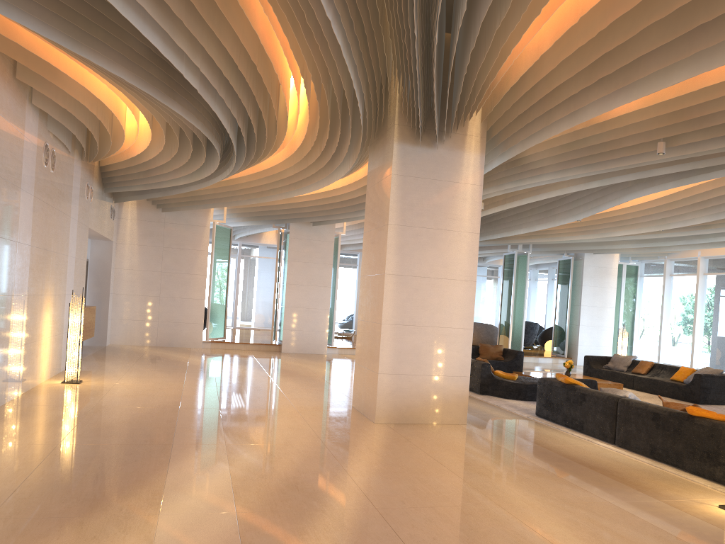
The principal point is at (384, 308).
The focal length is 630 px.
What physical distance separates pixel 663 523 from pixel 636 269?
17.5 meters

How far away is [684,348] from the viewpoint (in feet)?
62.2

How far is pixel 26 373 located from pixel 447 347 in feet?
18.5

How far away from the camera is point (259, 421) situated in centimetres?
748

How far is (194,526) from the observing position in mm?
4005

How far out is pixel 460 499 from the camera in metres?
4.97

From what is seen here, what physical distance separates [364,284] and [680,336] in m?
14.0

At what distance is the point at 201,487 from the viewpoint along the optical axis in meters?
4.81

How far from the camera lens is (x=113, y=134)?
11593 mm

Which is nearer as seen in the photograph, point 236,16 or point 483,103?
point 236,16

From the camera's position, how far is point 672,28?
4.82 meters

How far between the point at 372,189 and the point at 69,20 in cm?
433

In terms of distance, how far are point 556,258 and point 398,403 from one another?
16711mm

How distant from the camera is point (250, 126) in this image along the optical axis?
10.5m

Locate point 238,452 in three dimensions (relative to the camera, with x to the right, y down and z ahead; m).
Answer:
(-1.38, 1.37, 5.94)

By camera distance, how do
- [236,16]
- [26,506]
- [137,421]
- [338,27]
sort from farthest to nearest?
[137,421] > [236,16] > [338,27] > [26,506]

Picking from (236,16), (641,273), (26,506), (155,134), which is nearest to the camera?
(26,506)

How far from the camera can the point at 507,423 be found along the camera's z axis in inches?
333

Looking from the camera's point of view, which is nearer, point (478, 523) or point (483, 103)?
point (478, 523)

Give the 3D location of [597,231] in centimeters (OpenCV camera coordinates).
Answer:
(524, -188, 1545)

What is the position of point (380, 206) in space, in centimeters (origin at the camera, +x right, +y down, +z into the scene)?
(-5, -134, 824)

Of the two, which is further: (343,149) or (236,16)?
(343,149)

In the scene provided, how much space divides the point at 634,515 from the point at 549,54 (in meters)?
4.23
